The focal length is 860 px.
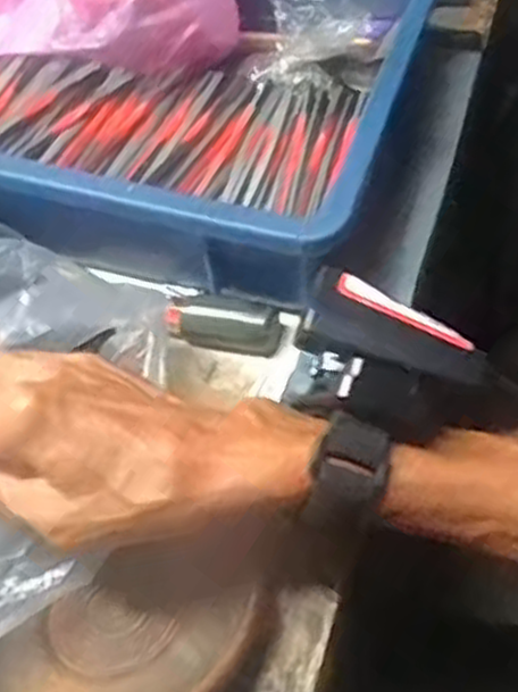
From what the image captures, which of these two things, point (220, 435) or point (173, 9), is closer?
point (220, 435)

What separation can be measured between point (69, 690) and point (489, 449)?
176 millimetres

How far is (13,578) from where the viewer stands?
0.345m

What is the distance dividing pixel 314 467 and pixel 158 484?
0.174ft

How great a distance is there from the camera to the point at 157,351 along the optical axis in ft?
1.337

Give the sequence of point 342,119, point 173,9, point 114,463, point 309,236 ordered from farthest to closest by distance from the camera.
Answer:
point 173,9 > point 342,119 > point 309,236 > point 114,463

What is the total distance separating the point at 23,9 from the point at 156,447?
0.345m

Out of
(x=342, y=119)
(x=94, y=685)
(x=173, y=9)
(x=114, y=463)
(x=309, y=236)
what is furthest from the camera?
(x=173, y=9)

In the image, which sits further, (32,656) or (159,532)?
(32,656)

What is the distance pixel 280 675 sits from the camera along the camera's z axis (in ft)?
1.164

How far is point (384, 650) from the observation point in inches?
19.05

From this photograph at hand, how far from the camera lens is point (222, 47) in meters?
0.538

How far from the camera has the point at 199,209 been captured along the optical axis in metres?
0.412

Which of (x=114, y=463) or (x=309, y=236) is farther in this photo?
(x=309, y=236)

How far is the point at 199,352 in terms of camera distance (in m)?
0.457

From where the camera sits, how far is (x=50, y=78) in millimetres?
521

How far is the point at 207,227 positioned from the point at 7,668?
199mm

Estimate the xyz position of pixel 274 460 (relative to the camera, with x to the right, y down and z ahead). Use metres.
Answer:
(0.006, 0.039, 0.308)

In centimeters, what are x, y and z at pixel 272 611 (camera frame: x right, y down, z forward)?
(0.6, 10.0, 34.6)

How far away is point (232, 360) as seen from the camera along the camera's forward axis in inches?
17.82

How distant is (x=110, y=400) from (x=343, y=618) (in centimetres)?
23.4

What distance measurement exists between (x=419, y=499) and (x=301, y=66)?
332mm

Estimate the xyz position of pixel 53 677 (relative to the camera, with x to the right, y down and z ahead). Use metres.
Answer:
(-0.075, 0.121, 0.348)
